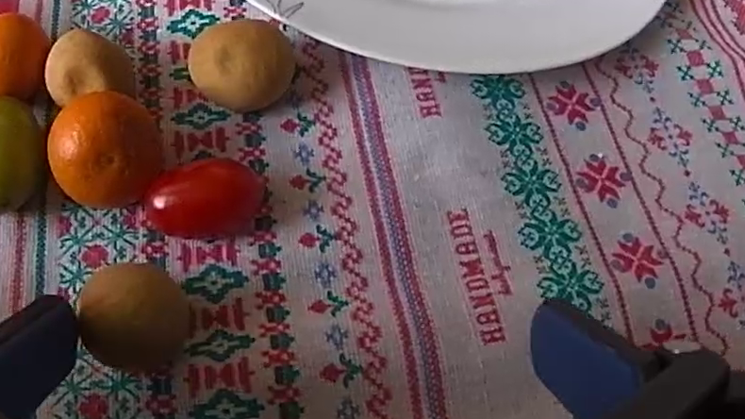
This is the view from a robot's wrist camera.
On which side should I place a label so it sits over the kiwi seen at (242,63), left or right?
Left
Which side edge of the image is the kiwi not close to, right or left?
Right
